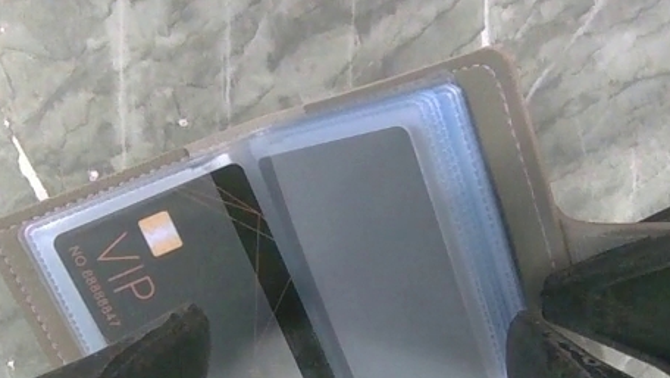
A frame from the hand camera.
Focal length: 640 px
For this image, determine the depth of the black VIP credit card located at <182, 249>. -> approximately 176 millimeters
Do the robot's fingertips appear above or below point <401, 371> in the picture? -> above
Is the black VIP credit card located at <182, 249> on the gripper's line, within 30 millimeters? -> nope
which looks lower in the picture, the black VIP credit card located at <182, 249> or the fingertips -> the fingertips
